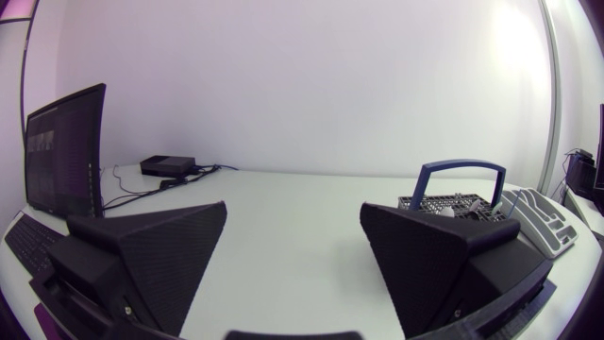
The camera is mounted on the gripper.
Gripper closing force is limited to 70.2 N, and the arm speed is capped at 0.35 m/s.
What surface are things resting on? They are resting on a white desk or table.
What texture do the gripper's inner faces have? Fine ridges
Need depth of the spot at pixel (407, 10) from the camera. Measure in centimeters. 59.8 centimeters, roughly.
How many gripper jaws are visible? Two gripper jaws are visible.
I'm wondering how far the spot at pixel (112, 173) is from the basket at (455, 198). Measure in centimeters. About 126.3 centimeters.
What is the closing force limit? The closing force limit is 70.2 N.
